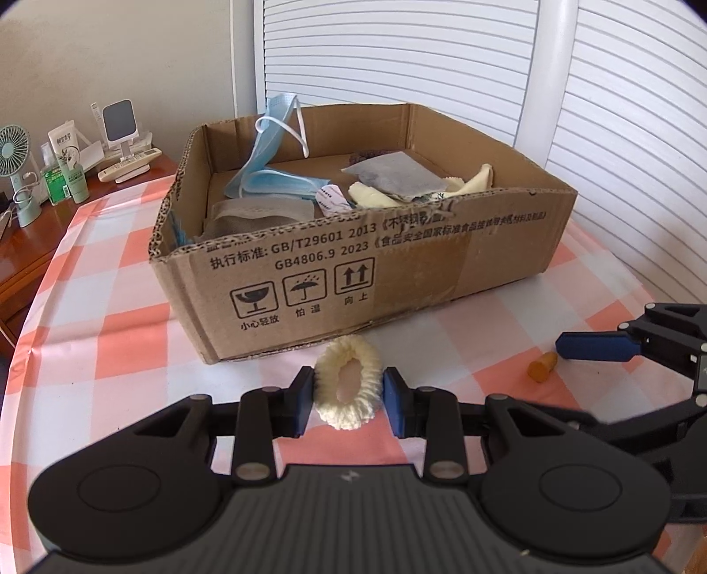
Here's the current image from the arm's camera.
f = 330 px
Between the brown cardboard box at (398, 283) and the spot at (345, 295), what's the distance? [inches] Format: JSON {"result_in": 1}
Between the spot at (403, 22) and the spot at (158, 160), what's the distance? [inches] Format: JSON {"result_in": 21}
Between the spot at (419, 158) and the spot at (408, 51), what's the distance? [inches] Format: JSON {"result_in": 11}
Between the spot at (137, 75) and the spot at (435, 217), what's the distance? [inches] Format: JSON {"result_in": 34}
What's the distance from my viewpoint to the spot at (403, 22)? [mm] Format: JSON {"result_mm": 408}
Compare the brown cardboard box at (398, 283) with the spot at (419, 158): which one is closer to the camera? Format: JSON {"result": "brown cardboard box at (398, 283)"}
